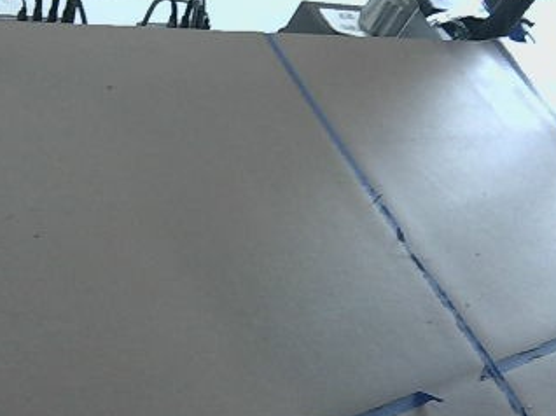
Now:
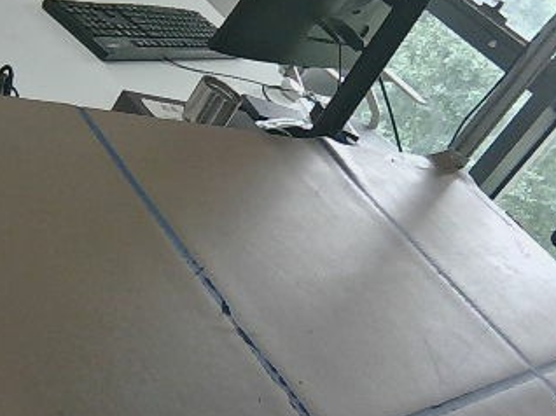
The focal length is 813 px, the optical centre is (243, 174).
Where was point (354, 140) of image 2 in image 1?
[529, 28]
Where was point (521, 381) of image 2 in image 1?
out of view
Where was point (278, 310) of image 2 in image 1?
[448, 233]
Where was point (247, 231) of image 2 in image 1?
[420, 153]
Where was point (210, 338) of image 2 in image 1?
[386, 264]
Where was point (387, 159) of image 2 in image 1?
out of view
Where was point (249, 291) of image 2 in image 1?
[421, 215]
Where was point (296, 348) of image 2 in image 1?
[464, 271]
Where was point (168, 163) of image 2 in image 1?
[347, 85]
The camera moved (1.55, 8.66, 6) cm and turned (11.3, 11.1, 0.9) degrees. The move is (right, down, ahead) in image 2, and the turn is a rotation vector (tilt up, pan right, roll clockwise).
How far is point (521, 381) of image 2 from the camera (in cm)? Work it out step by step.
Same point in image 1: out of view, so can't triangulate
Estimated depth ~ 85.0 cm
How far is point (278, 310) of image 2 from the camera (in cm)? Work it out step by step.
Same point in image 1: (448, 233)
Lens distortion: small
Without the rotation = (448, 233) rotated by (-11.3, -11.1, -0.9) degrees = (292, 393)
Shift in y = 393 - 310 = 83 px
Pixels from centre = 393 - 174 = 219 px
Depth = (focal length * move down - pixels from centre * move ahead) / shift = (813 * 8.66 - 219 * 6) / 83 = (7040.58 - 1314) / 83 = 5726.58 / 83 = 69.0 cm
